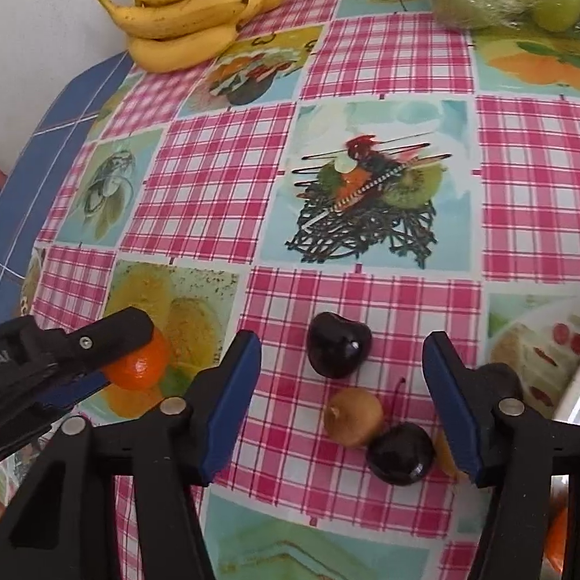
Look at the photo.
The real width of the dark plum at (336,340) is roughly 3 cm.
Relative to the camera, the dark plum at (336,340) sits at a depth of 15 cm.
